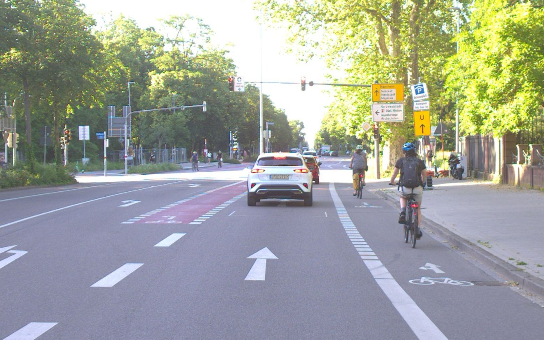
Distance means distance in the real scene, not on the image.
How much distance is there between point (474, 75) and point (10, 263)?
38351 millimetres

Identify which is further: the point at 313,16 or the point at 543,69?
the point at 313,16

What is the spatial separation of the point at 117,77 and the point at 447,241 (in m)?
47.0

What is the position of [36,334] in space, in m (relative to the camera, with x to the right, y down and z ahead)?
(-2.01, 1.39, 10.36)

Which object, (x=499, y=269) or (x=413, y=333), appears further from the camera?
(x=499, y=269)

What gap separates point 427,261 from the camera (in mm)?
18105

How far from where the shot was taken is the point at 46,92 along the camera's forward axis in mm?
63585

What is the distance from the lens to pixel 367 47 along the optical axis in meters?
75.2

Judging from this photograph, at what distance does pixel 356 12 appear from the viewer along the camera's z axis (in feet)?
215

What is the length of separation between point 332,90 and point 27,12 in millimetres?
31757

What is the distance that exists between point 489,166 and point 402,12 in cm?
1919

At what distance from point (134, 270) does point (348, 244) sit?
5.87m

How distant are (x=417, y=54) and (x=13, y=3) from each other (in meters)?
31.7

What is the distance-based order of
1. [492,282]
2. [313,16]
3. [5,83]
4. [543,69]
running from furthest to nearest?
[313,16]
[5,83]
[543,69]
[492,282]

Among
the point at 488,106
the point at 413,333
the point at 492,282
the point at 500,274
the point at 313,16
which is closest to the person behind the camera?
the point at 413,333

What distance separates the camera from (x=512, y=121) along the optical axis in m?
42.0

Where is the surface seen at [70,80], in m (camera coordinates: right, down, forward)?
(-10.07, -4.42, 60.79)

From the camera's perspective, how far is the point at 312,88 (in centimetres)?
6975

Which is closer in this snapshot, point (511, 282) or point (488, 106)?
point (511, 282)

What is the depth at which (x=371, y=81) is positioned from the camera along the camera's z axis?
7150cm

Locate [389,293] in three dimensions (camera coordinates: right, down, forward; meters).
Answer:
(1.33, 1.39, 13.88)

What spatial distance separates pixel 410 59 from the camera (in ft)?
232

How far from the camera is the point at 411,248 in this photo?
2001 cm
